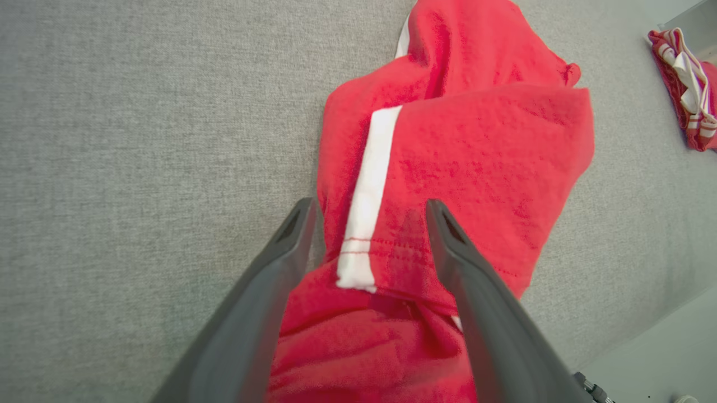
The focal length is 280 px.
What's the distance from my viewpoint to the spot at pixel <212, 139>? 0.134 m
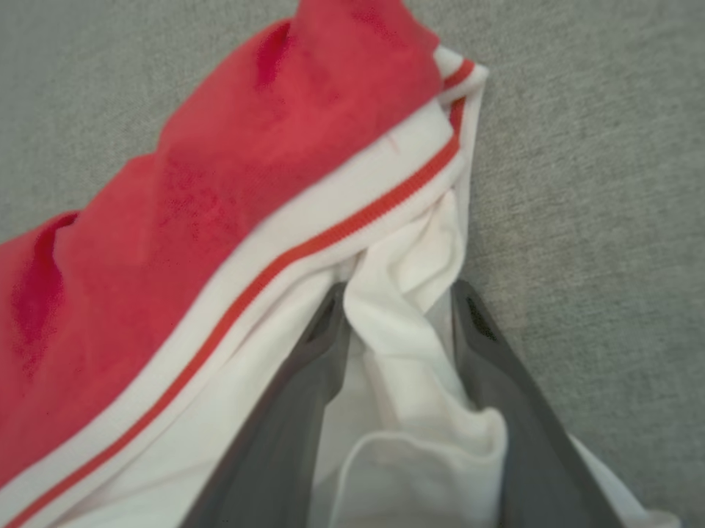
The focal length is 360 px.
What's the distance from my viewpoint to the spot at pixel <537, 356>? 0.084 m
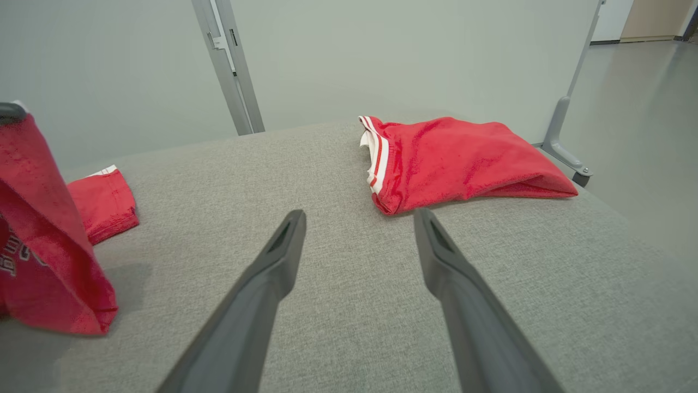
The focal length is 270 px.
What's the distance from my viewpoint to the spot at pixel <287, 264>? 0.083 m
